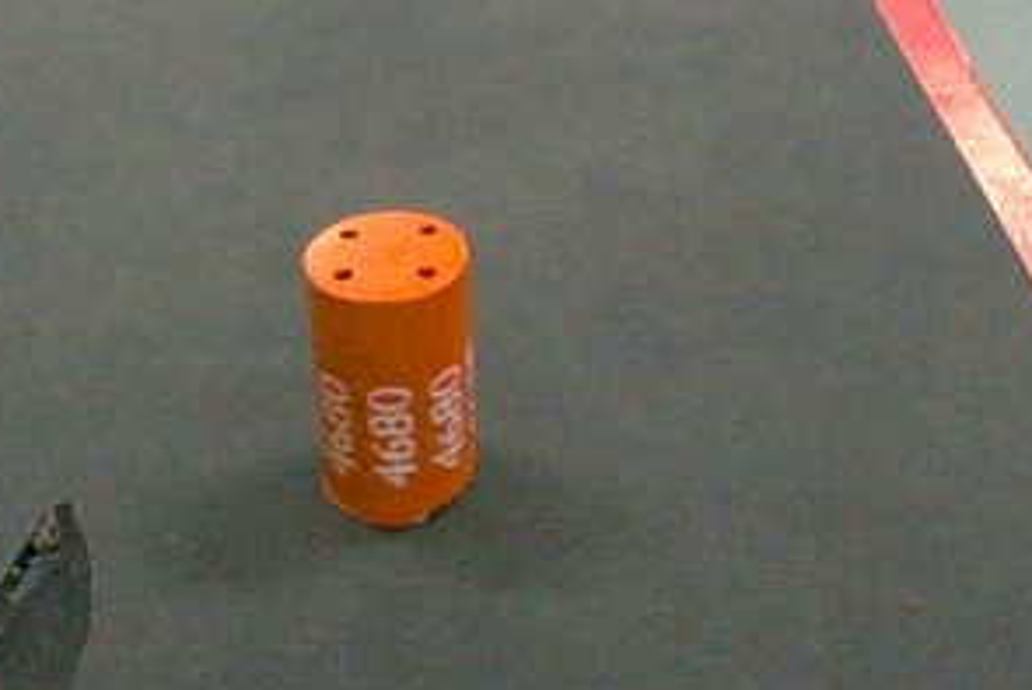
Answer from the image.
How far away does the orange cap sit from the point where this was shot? Approx. 37.8 cm.
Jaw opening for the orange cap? Approx. 4.3 cm.
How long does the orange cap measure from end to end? Approx. 9.0 cm.
